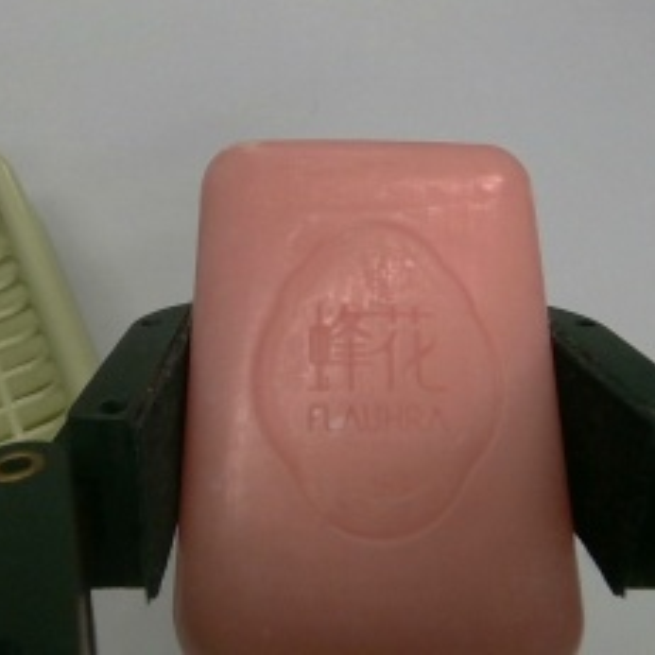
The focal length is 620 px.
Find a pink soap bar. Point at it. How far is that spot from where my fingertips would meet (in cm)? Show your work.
Where the fingertips would meet: at (347, 355), depth ≈ 11.4 cm
Pink soap bar: at (375, 540), depth ≈ 7.5 cm
Forward = object depth − fingertip depth = 7.5 − 11.4 = -3.9 cm
Right of the fingertips ≈ 0.0 cm
Down from the fingertips ≈ 2.0 cm
Straight-line distance = √(forward² + right² + down²) = √((-3.9)² + 0.0² + 2.0²) = 4.4 cm
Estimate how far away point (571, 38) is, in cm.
28.5
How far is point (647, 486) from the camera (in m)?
0.07
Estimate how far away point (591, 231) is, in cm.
23.5
